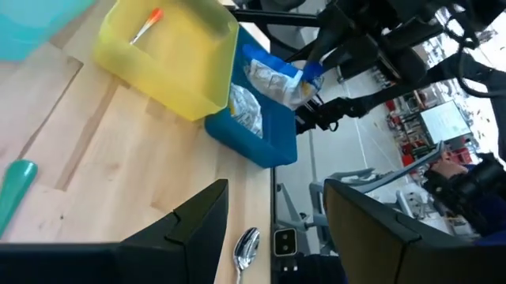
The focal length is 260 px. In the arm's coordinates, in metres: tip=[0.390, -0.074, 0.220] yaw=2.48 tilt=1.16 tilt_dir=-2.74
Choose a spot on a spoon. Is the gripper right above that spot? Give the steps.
Spoon: pixel (247, 245)
Spot straight below the gripper: (83, 256)
Offset right in the image ≈ 0.205 m
Offset up in the image ≈ 0.039 m
Image right, in the arm's axes = (cos(yaw), sin(yaw)) = (cos(2.48), sin(2.48)) = (-0.789, 0.614)
Image up, in the arm's axes = (-sin(yaw), cos(yaw)) = (-0.614, -0.789)
Move = offset right × image right + offset up × image up = 0.205 × (-0.789, 0.614) + 0.039 × (-0.614, -0.789) = (-0.186, 0.095) m
Target = tip + move = (0.390, -0.074) + (-0.186, 0.095) = (0.204, 0.021) m
Distance to move = √((-0.186)² + 0.095²) = 0.209 m
Lined up (within 0.02 m)? 0.209 ≥ 0.02, so no
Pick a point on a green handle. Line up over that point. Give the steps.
Green handle: pixel (21, 170)
Spot straight below the gripper: (83, 256)
Offset right in the image ≈ -0.075 m
Offset up in the image ≈ 0.062 m
Image right, in the arm's axes = (cos(yaw), sin(yaw)) = (cos(2.48), sin(2.48)) = (-0.789, 0.614)
Image up, in the arm's axes = (-sin(yaw), cos(yaw)) = (-0.614, -0.789)
Move = offset right × image right + offset up × image up = -0.075 × (-0.789, 0.614) + 0.062 × (-0.614, -0.789) = (0.021, -0.095) m
Target = tip + move = (0.390, -0.074) + (0.021, -0.095) = (0.411, -0.169) m
Distance to move = √(0.021² + (-0.095)²) = 0.097 m
Lined up to begin with (within 0.02 m)? 0.097 ≥ 0.02, so no
